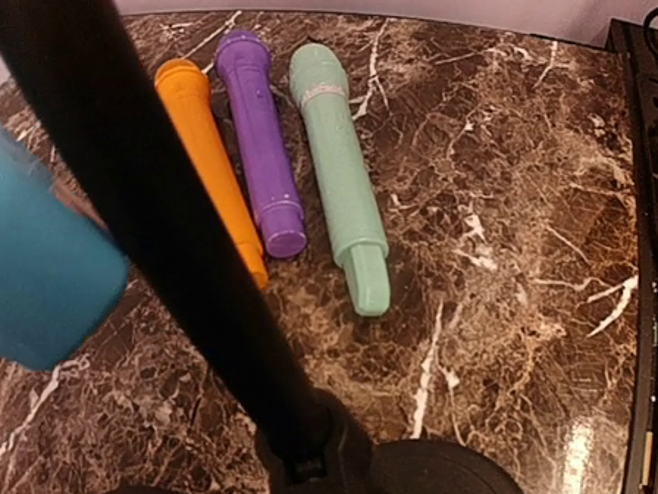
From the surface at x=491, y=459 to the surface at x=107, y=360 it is 0.224m.
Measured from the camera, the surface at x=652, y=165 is 0.311m away.
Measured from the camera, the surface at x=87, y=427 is 0.257m away.
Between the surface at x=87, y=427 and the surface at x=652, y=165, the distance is 0.413m.
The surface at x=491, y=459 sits 0.208m from the camera.
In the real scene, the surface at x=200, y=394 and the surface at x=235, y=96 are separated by 0.223m, point to point.
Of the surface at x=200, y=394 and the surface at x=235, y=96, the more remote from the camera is the surface at x=235, y=96.
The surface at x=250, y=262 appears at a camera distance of 0.284m.
